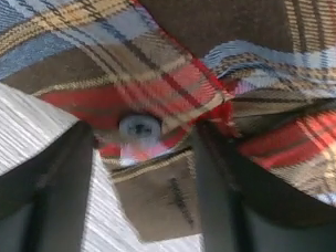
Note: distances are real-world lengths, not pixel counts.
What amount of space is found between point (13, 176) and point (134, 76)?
1.46 inches

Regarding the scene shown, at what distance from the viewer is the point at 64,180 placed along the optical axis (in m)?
0.100

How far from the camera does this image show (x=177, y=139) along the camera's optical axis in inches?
5.34

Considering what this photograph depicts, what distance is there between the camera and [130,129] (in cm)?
13.0

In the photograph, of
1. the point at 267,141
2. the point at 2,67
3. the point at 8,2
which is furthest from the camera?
the point at 267,141

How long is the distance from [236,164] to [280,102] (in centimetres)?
3.0

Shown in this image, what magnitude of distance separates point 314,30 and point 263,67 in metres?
0.016

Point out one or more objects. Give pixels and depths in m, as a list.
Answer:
- buttoned sleeve cuff (145, 142): 0.136 m

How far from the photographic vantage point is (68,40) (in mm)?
96

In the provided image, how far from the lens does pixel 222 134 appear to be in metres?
0.137

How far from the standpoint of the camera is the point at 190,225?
171mm

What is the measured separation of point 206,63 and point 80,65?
31 millimetres

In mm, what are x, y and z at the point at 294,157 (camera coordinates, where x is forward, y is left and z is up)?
(139, -39, -9)

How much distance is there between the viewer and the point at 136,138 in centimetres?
13.4

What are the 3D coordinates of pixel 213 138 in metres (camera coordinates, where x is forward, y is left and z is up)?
(0.121, -0.012, -0.003)

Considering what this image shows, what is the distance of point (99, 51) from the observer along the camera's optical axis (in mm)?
100

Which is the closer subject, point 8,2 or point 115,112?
point 8,2
